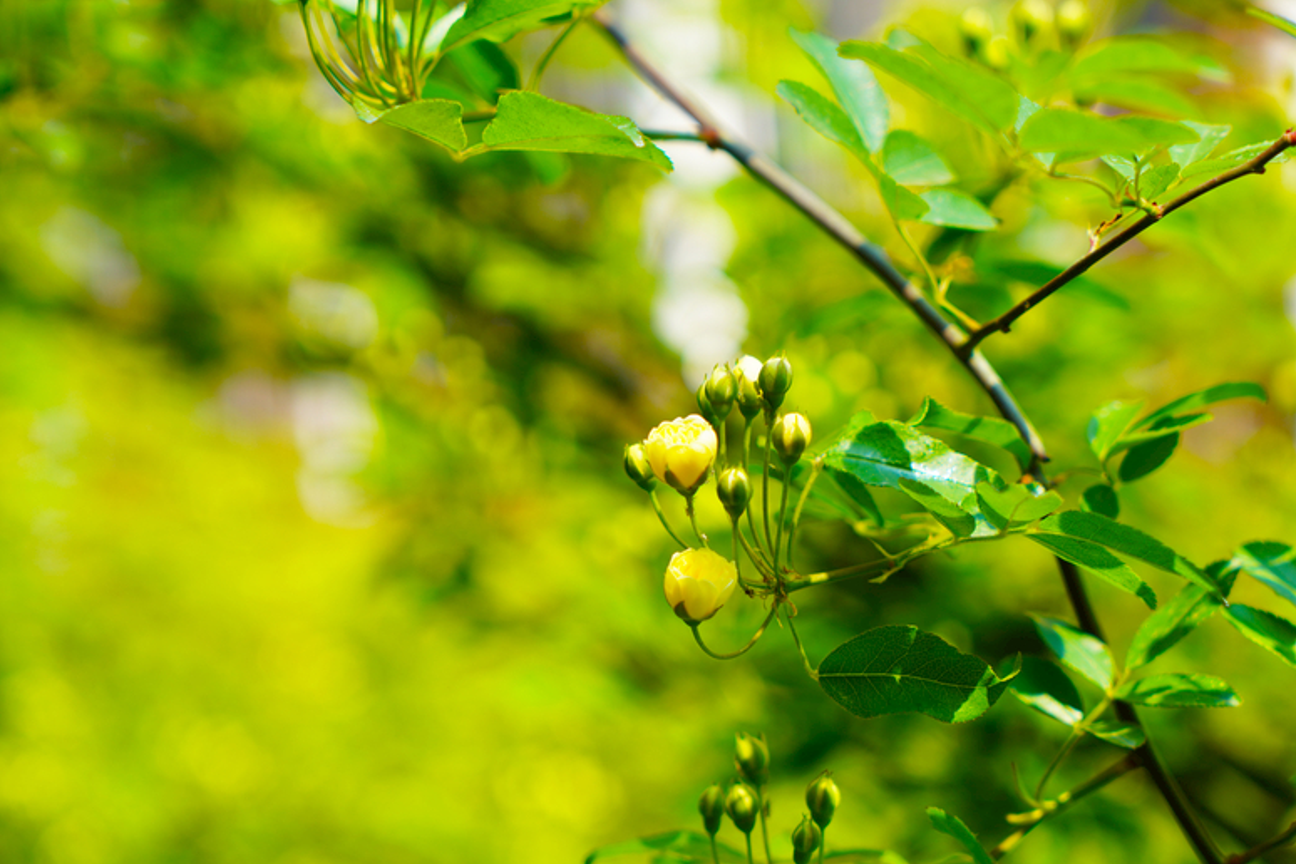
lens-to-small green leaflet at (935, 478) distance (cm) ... 19.7
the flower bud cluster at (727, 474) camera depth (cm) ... 19.8
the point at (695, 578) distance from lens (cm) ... 19.5
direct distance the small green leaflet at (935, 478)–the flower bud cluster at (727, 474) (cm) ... 3.4
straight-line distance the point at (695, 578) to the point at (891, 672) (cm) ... 3.7
